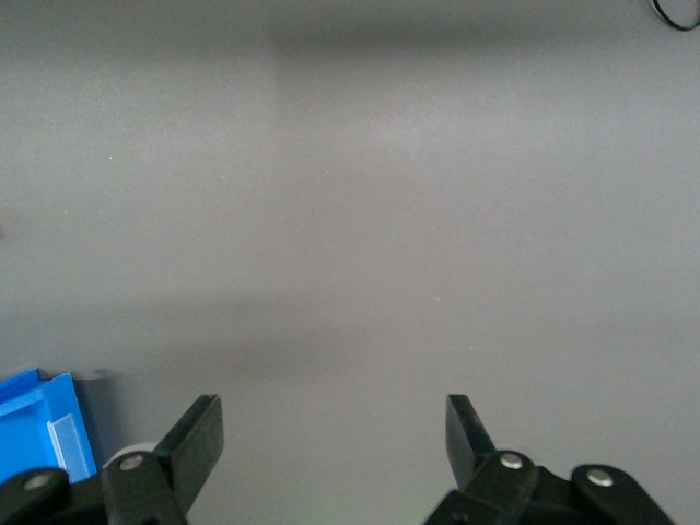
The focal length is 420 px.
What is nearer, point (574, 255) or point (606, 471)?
point (606, 471)

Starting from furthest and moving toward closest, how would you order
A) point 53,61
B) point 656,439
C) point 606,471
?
point 656,439, point 53,61, point 606,471

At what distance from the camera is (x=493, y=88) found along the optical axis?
0.52 m

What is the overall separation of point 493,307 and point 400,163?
0.762 ft

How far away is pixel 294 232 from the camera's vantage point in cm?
55.1

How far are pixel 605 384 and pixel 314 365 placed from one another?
41.8 cm

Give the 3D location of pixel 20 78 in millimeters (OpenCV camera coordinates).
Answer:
(-402, -225, 508)

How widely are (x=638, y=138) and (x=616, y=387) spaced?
34.6 centimetres

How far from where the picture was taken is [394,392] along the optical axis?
599mm

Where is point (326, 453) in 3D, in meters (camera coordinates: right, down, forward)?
(-0.039, 0.277, 0.617)

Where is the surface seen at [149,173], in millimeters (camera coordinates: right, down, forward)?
(-258, -115, 533)

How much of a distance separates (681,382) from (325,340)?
1.695 ft

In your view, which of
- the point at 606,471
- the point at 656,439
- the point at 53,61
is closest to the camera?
the point at 606,471

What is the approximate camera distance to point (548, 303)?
0.58m

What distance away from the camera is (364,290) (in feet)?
1.86

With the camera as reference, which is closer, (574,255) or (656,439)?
(574,255)

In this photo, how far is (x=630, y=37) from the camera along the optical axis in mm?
511

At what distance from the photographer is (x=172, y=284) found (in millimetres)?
562

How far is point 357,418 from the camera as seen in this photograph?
0.61 metres

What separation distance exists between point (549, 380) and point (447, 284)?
208 mm

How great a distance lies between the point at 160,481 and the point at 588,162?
591mm

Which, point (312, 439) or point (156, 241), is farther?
point (312, 439)

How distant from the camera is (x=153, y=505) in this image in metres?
0.09
